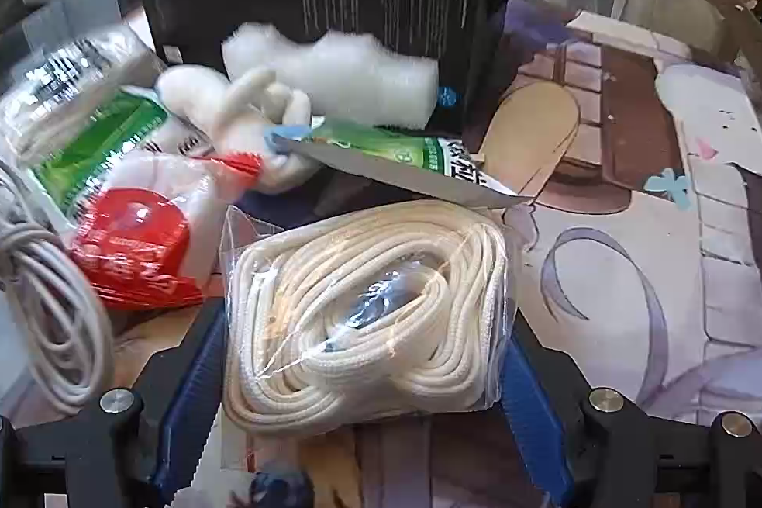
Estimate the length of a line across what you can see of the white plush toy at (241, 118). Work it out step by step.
True span ≈ 3.5 cm
Edges: (214, 148), (275, 81)
Apparent span = √((275 − 214)² + (148 − 81)²) = 91 px
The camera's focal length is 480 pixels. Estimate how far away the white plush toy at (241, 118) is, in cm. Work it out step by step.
Distance from the camera = focal length × true span ÷ apparent span = 480 × 3.5 ÷ 91 = 18.5 cm
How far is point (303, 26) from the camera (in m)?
0.197
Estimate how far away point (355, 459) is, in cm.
11.2
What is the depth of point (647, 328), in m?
0.134
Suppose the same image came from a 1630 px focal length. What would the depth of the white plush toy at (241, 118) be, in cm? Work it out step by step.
Distance from the camera = focal length × true span ÷ apparent span = 1630 × 3.5 ÷ 91 = 62.7 cm
